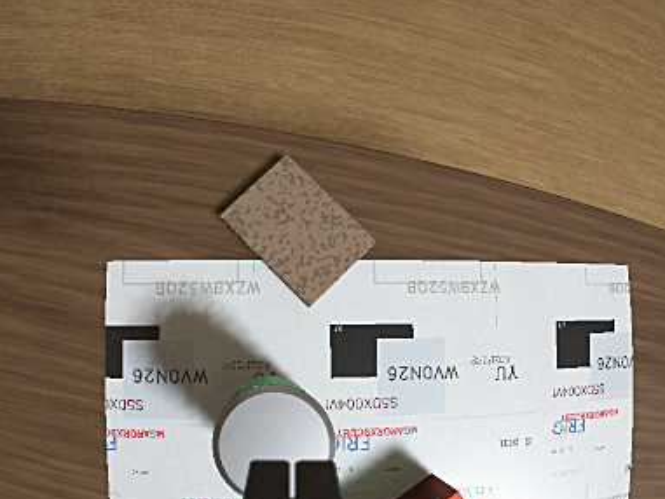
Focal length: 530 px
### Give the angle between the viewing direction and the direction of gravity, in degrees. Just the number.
14

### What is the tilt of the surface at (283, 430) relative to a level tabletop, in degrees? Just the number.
0

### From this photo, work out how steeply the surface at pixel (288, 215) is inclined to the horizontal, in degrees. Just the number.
0

